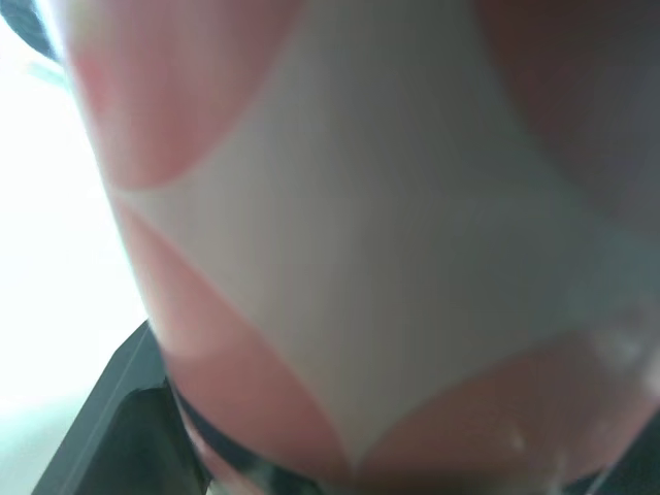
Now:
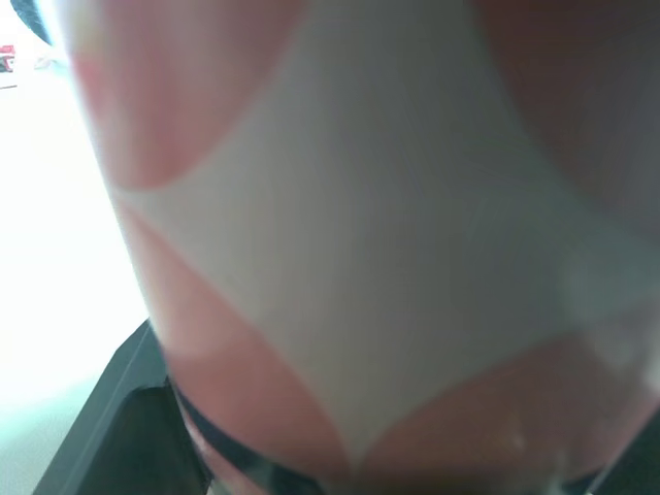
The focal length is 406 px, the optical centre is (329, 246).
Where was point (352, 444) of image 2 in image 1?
moved
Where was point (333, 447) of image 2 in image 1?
moved
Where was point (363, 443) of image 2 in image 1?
moved
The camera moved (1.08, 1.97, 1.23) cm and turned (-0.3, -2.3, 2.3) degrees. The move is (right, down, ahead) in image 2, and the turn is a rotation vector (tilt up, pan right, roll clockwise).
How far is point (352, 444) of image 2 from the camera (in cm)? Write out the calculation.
Same point in image 1: it moved, so can't triangulate
Depth by eye ≈ 6.3 cm
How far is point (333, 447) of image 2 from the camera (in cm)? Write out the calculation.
Same point in image 1: it moved, so can't triangulate
Depth by eye ≈ 6.4 cm
